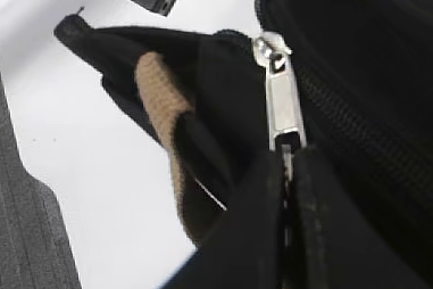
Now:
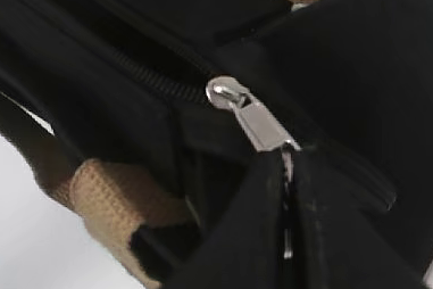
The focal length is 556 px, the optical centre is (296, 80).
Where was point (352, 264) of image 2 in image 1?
on the gripper
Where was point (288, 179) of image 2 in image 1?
on the gripper
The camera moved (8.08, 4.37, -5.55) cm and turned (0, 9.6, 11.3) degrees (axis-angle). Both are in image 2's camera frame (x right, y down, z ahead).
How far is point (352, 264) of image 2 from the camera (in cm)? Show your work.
In image 1: it moves with the camera, so can't triangulate
Estimated depth ≈ 7.7 cm
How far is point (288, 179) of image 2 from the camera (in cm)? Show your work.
In image 1: it moves with the camera, so can't triangulate
Estimated depth ≈ 10.3 cm
